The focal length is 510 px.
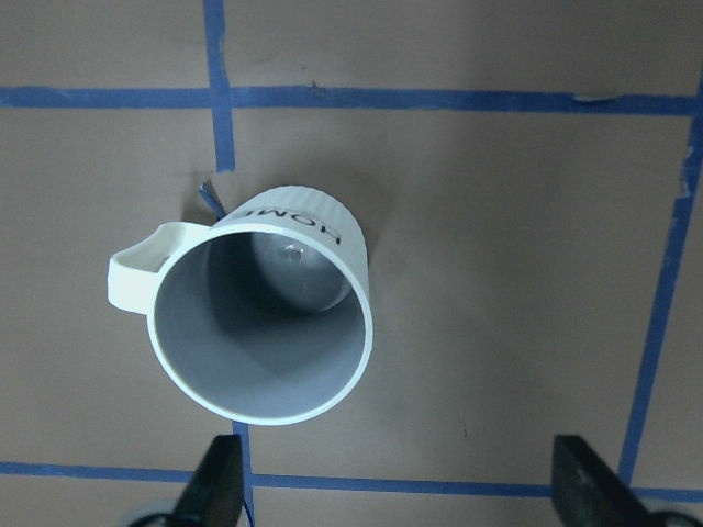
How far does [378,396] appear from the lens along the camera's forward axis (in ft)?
1.013

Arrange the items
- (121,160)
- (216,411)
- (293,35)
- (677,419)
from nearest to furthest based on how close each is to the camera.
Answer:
1. (216,411)
2. (293,35)
3. (121,160)
4. (677,419)

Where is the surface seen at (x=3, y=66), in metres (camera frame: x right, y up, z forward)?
(-0.177, 0.101, 0.256)

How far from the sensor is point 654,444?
0.311m

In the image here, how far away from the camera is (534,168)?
0.262 metres

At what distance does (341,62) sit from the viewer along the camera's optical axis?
24.9 cm

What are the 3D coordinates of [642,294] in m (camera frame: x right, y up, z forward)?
(0.159, -0.016, 0.281)

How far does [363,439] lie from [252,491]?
3.34 inches

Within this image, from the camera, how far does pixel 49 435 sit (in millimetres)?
327

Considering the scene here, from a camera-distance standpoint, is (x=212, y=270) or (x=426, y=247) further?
(x=426, y=247)

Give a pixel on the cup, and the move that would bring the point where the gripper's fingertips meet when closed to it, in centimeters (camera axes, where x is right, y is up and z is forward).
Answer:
(265, 317), offset (-6.2, 2.8, 12.2)

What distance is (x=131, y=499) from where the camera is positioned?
0.341 metres

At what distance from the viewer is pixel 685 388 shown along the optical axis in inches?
11.75

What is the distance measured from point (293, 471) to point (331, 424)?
0.044 m

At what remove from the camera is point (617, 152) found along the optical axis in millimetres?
257

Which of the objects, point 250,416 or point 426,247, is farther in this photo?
point 426,247

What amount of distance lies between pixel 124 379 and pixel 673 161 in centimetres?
33.1

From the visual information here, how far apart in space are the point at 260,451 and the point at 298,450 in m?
0.024
